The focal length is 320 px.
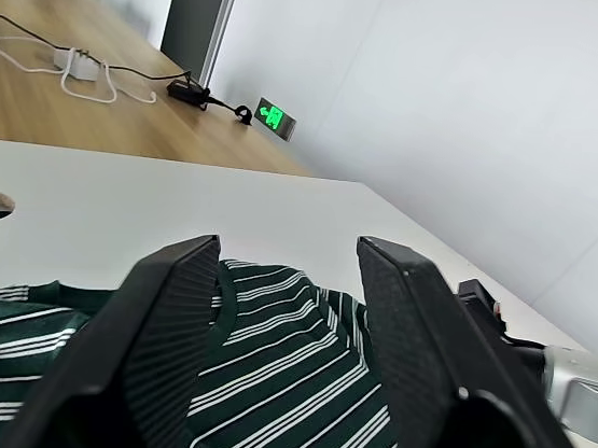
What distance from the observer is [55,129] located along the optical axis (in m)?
0.434

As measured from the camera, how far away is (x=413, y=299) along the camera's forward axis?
63 millimetres

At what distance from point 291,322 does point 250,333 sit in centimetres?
4.7

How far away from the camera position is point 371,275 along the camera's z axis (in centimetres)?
8.8

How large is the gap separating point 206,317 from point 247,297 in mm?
224

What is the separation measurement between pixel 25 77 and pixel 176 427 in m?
0.658

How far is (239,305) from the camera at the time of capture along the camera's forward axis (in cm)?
29.5

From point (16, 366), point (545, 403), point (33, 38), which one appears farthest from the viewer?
point (33, 38)

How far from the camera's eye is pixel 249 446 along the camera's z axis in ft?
0.660

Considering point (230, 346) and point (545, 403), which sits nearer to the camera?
point (545, 403)

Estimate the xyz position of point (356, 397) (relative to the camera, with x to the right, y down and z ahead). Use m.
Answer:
(0.047, 0.144, 0.269)

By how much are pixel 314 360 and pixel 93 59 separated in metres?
0.755

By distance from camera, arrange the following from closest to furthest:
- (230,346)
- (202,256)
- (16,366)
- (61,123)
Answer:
(202,256) → (16,366) → (230,346) → (61,123)

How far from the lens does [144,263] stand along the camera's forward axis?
0.243 feet

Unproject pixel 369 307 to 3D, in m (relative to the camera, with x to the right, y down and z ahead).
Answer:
(0.020, 0.023, 0.091)

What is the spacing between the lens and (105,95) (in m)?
0.593

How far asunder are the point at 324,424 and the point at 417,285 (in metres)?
0.217

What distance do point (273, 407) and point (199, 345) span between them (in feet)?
0.574

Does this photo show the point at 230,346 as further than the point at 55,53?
No

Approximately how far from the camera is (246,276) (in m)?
0.332

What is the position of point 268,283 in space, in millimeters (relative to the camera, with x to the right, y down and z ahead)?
(-32, 63, 340)

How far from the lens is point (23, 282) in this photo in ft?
0.741

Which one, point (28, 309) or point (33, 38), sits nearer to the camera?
point (28, 309)
